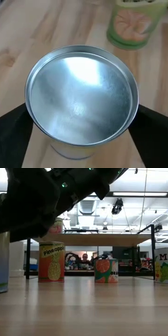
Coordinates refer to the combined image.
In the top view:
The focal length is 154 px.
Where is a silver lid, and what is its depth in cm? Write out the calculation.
Location: (81, 108)
Endpoints: (50, 52), (112, 139)
Size in the image = √((112 − 50)² + (139 − 52)²) = 107 px
Actual size ≈ 6.5 cm
Depth = focal length × actual size ÷ size in the image = 154 × 6.5 ÷ 107 = 9.4 cm
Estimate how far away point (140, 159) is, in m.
0.159
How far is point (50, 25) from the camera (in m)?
0.263
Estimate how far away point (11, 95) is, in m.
0.196
